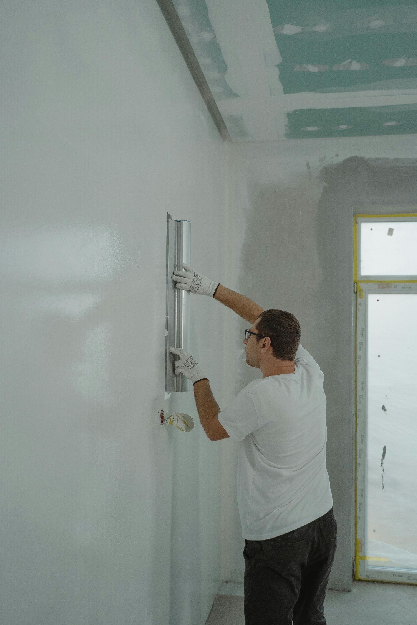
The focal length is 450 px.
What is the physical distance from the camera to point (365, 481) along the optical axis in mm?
2977

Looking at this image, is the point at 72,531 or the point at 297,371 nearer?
the point at 72,531

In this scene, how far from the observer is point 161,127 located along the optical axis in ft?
5.36

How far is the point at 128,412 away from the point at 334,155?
2302mm

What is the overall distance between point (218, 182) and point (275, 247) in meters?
0.56

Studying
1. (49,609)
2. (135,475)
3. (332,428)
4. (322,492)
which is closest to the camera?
(49,609)

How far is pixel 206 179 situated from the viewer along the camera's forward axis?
244 cm

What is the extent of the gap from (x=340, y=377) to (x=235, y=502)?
1.05 meters

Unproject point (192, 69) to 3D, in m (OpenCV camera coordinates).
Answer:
(-0.07, -1.13, 2.09)

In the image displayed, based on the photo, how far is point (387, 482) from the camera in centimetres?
296

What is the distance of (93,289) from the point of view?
1084 mm

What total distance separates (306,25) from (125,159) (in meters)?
1.02

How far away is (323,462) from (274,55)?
5.70ft

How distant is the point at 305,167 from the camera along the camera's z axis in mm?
2936

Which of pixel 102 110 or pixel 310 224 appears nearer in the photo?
pixel 102 110

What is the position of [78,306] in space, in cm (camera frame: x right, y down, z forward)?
(-29, -1, 100)

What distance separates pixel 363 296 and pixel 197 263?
1379 mm

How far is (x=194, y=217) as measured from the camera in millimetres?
2154

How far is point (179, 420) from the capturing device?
5.33 feet

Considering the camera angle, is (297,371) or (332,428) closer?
(297,371)

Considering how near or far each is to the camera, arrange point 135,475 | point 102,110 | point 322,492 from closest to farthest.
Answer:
point 102,110 → point 135,475 → point 322,492

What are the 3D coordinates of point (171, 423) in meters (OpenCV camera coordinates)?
(-0.13, 0.40, 1.61)

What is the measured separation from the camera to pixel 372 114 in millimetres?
2525
